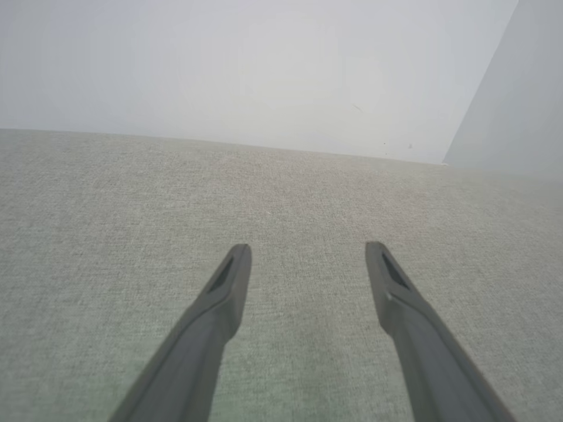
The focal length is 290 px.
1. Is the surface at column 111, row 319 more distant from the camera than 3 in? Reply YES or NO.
YES.
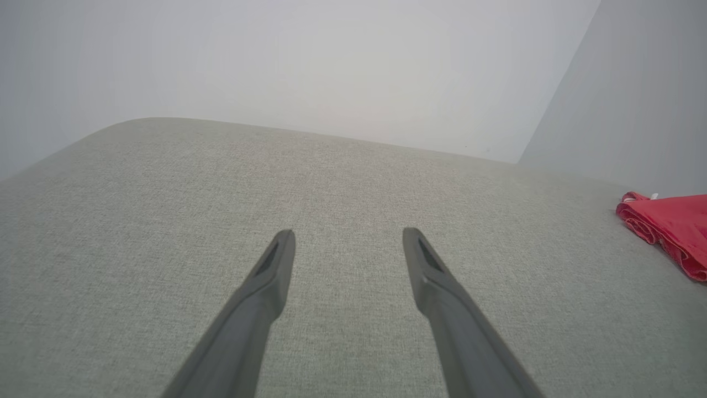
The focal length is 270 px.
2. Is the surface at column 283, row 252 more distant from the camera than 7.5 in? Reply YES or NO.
NO.
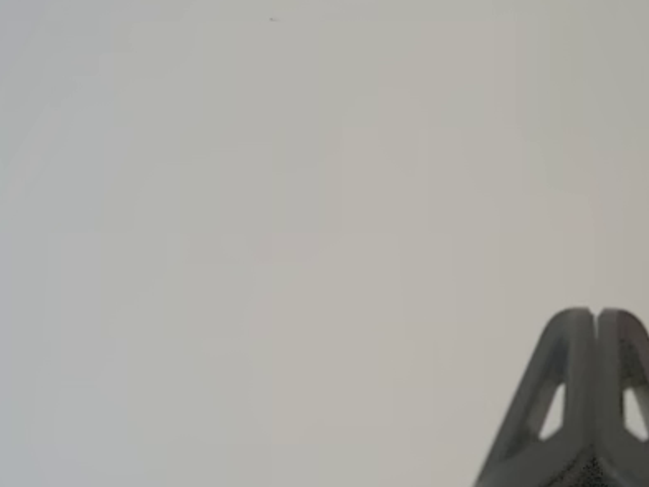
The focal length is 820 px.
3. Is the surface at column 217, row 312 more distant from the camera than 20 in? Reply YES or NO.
YES.
